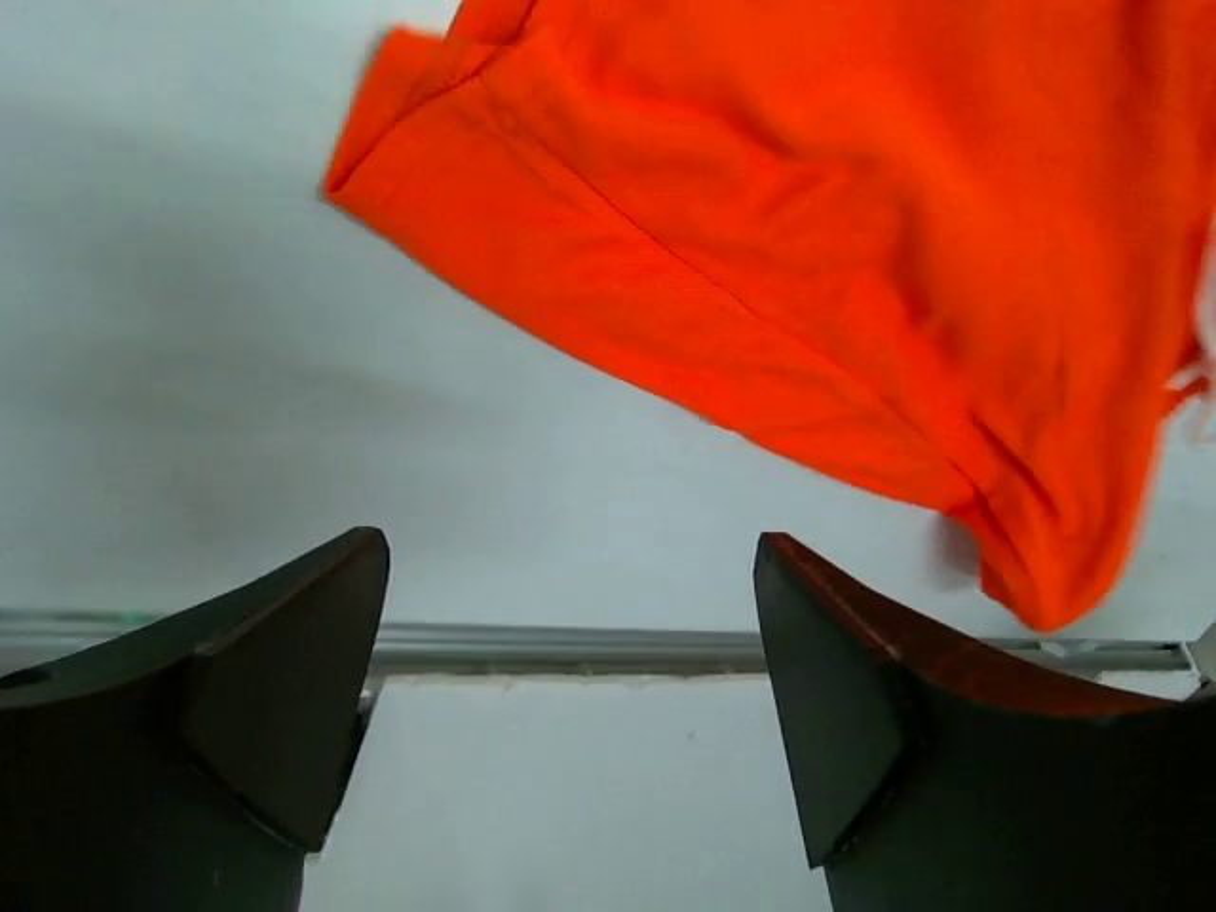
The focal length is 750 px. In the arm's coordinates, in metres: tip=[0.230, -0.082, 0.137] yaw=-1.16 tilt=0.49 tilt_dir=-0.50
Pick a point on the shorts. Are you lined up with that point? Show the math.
Shorts: pixel (816, 247)
Going straight down, the gripper lands at: (431, 317)
Gap right in the image ≈ 0.141 m
Gap up in the image ≈ 0.009 m
Image right, in the arm's axes = (cos(yaw), sin(yaw)) = (cos(-1.16), sin(-1.16)) = (0.399, -0.917)
Image up, in the arm's axes = (-sin(yaw), cos(yaw)) = (0.917, 0.399)
Move = gap right × image right + gap up × image up = 0.141 × (0.399, -0.917) + 0.009 × (0.917, 0.399) = (0.065, -0.126) m
Target = tip + move = (0.230, -0.082) + (0.065, -0.126) = (0.295, -0.208) m
Length of the move = √(0.065² + (-0.126)²) = 0.142 m
Lined up (within 0.02 m)? 0.142 ≥ 0.02, so no
